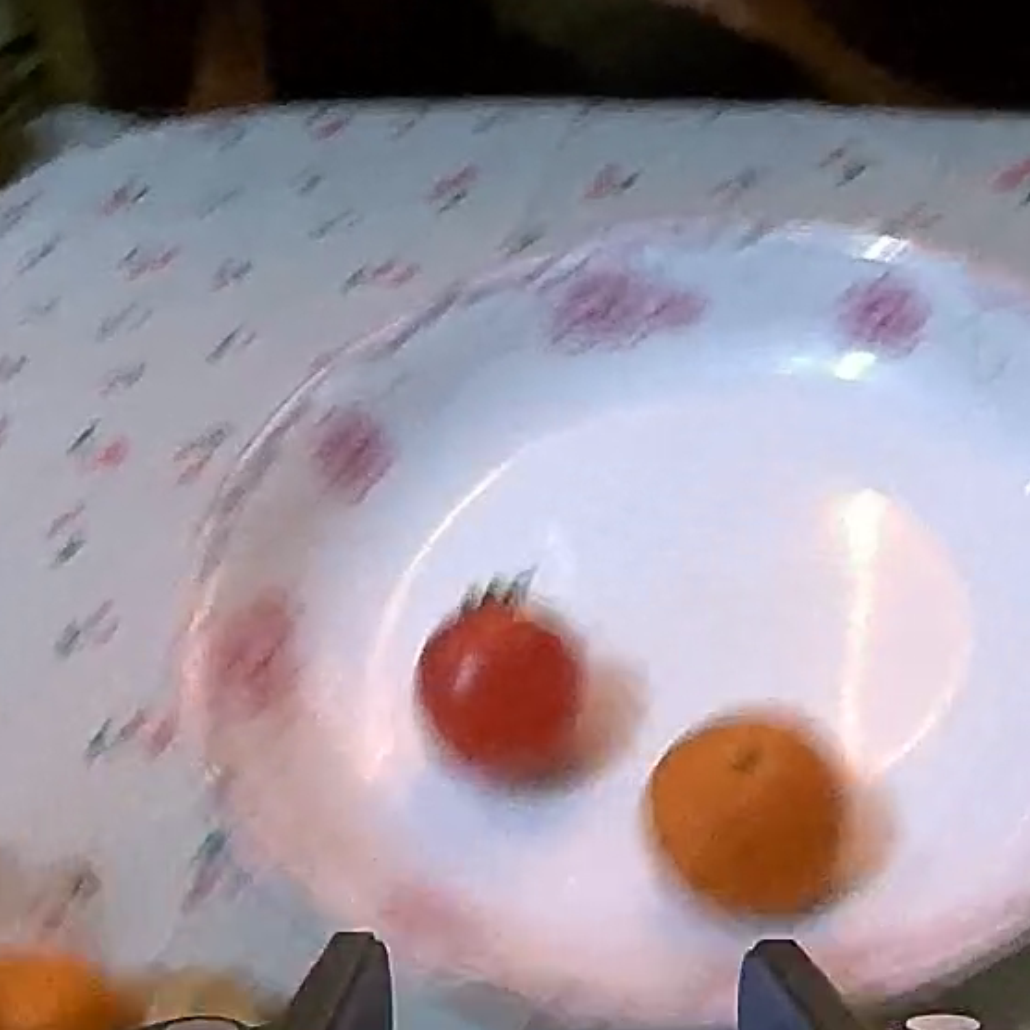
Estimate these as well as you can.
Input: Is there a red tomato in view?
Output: Yes.
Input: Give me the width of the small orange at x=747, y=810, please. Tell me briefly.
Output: Just about 0.031 m.
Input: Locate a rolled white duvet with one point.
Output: This photo doesn't show any rolled white duvet.
